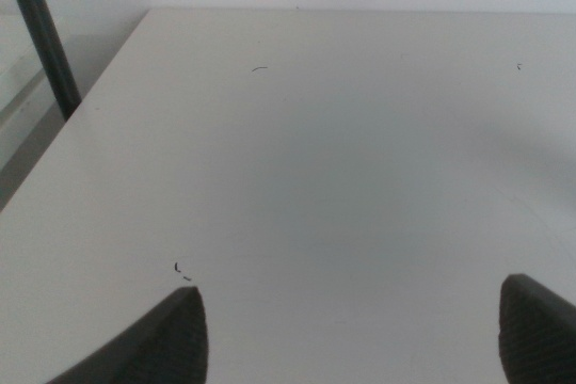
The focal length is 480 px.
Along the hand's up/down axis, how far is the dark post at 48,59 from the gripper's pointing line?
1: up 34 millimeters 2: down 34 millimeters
1
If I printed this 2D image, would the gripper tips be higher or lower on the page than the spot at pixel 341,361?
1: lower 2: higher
2
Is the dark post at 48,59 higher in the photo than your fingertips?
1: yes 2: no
1
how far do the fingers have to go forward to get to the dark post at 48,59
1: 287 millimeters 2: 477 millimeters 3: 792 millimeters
1
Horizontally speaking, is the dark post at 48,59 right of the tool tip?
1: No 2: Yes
1
